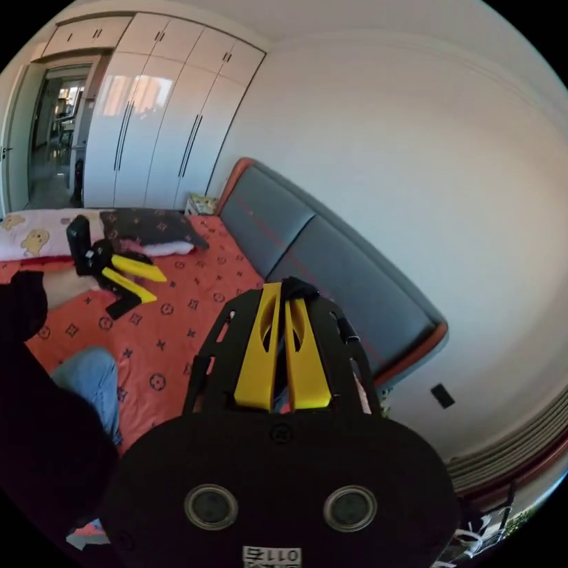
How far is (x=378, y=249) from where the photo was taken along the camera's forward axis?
3.633ft

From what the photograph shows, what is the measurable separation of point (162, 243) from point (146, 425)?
1024 millimetres

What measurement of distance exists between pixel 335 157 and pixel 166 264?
1367 mm

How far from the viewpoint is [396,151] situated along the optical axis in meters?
0.920

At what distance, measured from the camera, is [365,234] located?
1.154 meters

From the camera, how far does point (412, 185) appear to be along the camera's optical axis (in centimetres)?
91.3

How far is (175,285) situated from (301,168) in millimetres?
1273

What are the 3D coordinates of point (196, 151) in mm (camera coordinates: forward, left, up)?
(2025, 1112, 1716)

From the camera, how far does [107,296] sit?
2.428 ft

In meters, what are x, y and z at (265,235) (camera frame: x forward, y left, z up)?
(1.489, 0.143, 0.376)

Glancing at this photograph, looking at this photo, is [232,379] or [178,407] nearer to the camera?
[232,379]

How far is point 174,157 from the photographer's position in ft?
6.340

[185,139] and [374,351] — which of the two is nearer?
[374,351]

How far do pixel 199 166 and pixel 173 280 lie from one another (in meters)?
1.959

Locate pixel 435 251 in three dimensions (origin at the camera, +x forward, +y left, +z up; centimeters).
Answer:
(88.8, -83.7, 17.6)

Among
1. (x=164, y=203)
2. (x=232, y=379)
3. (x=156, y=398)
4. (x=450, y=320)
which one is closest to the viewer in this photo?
(x=232, y=379)

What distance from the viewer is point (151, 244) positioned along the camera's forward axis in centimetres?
104.4

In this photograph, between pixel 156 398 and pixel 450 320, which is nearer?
pixel 156 398

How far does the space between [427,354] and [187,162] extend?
3.028 metres

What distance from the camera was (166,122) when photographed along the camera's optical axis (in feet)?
5.166

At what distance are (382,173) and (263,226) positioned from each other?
949 mm

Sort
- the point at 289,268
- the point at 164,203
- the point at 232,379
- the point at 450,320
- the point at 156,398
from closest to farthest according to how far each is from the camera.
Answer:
the point at 232,379 < the point at 156,398 < the point at 450,320 < the point at 289,268 < the point at 164,203

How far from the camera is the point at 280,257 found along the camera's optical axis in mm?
1417
